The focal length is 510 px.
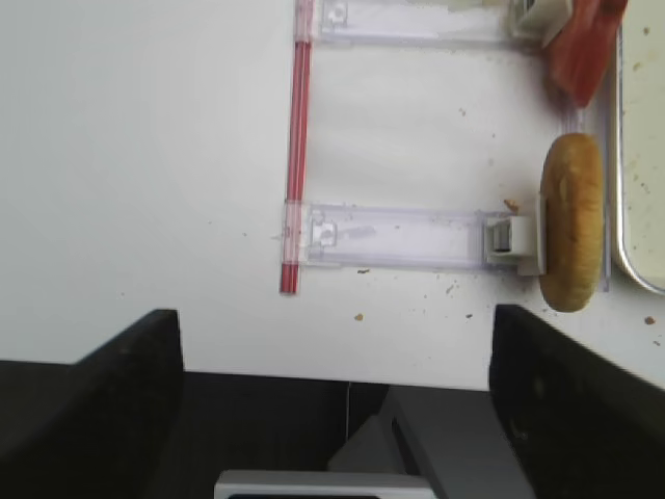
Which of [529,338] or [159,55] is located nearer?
[529,338]

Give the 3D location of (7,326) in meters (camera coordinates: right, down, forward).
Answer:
(-0.194, 0.060, 0.306)

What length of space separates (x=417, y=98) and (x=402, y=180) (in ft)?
0.173

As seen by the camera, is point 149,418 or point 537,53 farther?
point 537,53

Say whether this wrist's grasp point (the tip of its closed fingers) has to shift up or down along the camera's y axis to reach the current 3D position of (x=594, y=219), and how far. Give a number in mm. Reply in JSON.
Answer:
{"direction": "up", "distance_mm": 30}

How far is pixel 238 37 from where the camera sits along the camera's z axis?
0.322 m

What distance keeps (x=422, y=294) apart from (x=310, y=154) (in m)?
0.110

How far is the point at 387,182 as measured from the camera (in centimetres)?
31.3

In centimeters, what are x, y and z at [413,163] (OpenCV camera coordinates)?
(4.9, -3.8, 31.4)

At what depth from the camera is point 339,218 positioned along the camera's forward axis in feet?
1.021

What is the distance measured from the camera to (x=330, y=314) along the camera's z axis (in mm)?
306

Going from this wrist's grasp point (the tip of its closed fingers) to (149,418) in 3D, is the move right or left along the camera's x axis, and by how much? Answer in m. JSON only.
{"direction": "left", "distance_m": 0.038}

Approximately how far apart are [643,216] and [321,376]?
216 millimetres

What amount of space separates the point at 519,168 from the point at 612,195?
56 millimetres

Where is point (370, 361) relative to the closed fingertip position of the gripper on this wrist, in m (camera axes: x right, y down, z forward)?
(0.021, 0.053, 0.182)

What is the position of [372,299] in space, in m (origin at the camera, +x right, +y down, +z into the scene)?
(0.023, 0.045, 0.307)

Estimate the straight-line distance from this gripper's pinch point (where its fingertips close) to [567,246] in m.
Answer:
0.152

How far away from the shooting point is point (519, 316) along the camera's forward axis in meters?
0.109

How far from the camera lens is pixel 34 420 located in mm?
72

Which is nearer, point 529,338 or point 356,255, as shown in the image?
point 529,338

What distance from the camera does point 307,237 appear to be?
31.0 centimetres

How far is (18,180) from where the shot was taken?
31.5cm

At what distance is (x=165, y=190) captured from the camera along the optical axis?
31.4 centimetres

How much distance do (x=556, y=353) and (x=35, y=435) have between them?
0.083 metres

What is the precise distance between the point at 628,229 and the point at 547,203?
85 mm
